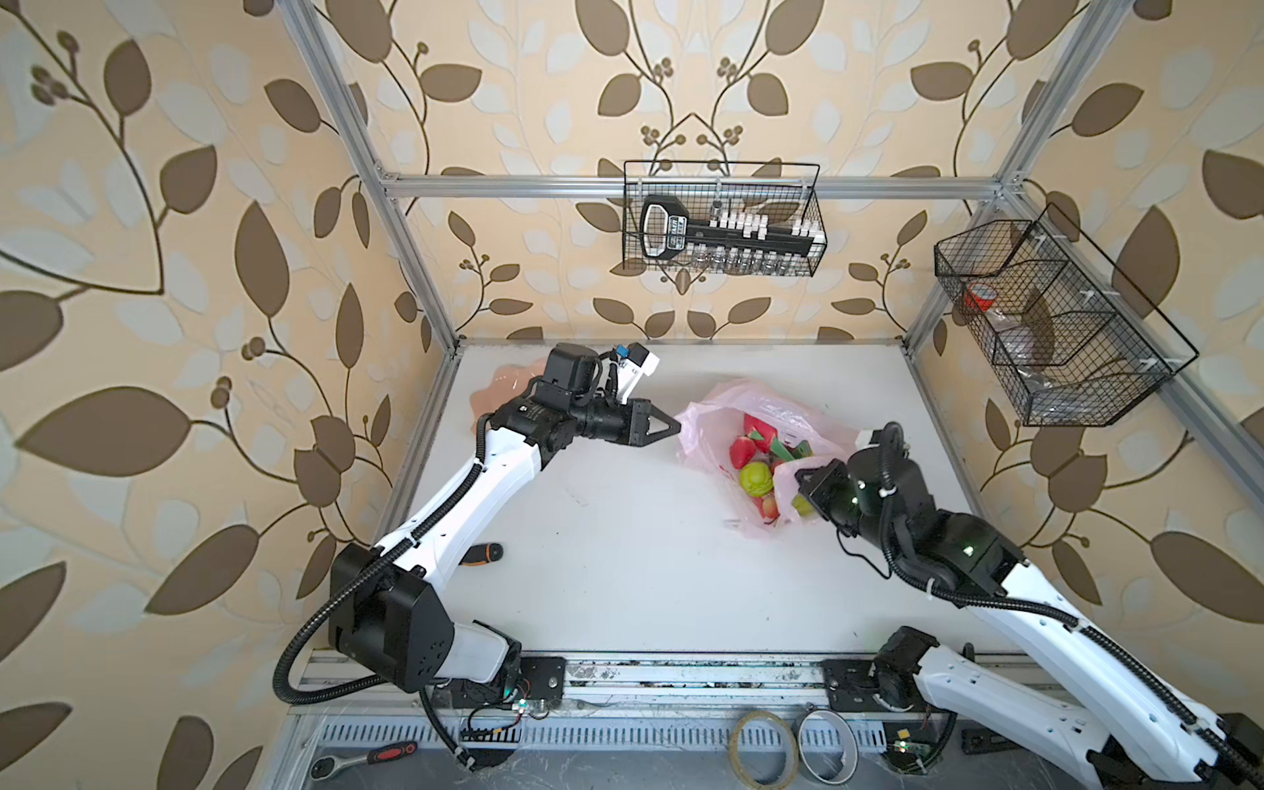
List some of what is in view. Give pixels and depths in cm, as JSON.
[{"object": "black socket tool set", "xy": [778, 249], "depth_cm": 86.6}, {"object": "red capped plastic bottle", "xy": [975, 293], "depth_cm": 88.7}]
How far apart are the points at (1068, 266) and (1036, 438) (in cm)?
30.7
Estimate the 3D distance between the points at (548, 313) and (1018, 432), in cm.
102.6
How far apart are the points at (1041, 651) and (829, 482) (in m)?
0.252
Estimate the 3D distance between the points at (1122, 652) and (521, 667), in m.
0.676
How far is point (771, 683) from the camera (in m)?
0.763
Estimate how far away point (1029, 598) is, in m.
0.442
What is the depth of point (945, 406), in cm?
115.5
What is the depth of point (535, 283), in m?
1.132
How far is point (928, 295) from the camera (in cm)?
115.4
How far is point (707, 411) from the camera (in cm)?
74.7
